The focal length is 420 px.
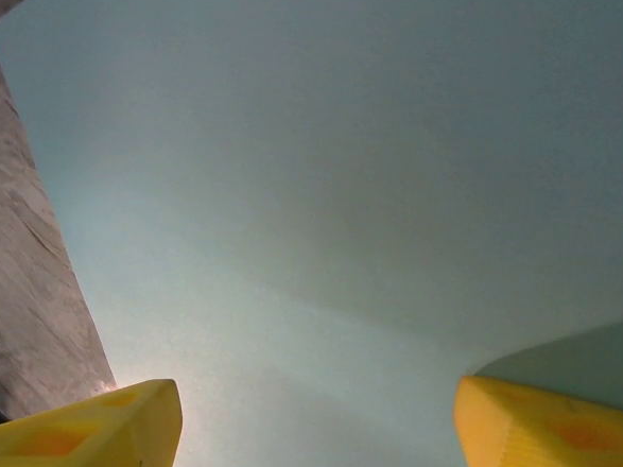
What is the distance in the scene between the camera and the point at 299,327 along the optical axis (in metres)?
0.113

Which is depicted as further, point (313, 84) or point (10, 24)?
point (10, 24)

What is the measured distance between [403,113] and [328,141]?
18mm

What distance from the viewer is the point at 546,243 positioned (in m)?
0.072

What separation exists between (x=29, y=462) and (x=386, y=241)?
0.072 m

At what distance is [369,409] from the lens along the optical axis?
0.109 meters

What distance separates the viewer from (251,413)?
0.458 ft

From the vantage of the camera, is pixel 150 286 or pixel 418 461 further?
pixel 150 286

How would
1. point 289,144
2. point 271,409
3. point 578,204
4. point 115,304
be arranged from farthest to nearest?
point 115,304 → point 271,409 → point 289,144 → point 578,204

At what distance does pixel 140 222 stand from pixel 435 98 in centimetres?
10.4

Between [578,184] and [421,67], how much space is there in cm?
3.3

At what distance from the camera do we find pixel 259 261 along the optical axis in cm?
11.4

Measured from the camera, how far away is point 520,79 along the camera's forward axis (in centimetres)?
6.7

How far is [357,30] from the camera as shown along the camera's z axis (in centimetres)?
7.9

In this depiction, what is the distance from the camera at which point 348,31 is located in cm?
8.0

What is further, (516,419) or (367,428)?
(367,428)

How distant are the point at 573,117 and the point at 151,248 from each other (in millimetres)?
124

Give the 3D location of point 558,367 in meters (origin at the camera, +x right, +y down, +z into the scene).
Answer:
(0.048, 0.026, 0.078)

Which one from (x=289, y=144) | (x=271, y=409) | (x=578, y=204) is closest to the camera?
(x=578, y=204)

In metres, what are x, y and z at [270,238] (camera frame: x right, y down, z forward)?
(-0.011, 0.001, 0.109)

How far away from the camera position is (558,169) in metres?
0.068

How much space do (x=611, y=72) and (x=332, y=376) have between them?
3.55 inches

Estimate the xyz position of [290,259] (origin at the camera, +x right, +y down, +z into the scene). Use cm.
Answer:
(-0.5, 0.7, 10.7)
